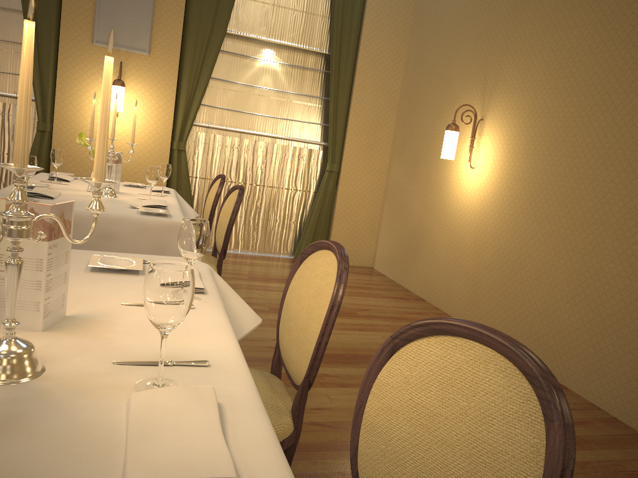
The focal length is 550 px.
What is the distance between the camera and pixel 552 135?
380 cm

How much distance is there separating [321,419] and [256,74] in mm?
4296

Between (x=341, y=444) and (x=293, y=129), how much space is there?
433cm

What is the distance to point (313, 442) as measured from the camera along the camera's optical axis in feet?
7.74

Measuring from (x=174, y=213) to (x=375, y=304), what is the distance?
2222mm

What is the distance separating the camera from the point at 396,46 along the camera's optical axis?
607 cm

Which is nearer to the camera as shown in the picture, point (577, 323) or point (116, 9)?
point (577, 323)

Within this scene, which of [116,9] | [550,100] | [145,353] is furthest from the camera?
[116,9]

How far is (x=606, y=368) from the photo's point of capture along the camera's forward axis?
320 centimetres

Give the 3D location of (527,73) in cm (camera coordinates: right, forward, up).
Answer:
(156, 412, 124)

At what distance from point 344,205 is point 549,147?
2764 mm

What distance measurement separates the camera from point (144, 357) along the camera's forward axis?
3.68 feet

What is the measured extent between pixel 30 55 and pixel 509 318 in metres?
3.78

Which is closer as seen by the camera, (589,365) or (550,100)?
(589,365)

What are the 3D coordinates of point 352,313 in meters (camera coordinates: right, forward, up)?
(0.27, 4.43, -0.60)

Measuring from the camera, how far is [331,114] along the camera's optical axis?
238 inches

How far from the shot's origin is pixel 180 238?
1502mm

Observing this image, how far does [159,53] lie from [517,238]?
3.75 metres

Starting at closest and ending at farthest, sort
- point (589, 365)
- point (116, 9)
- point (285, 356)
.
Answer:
1. point (285, 356)
2. point (589, 365)
3. point (116, 9)

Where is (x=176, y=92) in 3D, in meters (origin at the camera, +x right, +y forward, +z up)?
(-1.48, 5.72, 1.52)

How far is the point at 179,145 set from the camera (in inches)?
221

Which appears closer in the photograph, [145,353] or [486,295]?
[145,353]

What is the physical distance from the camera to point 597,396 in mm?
3247
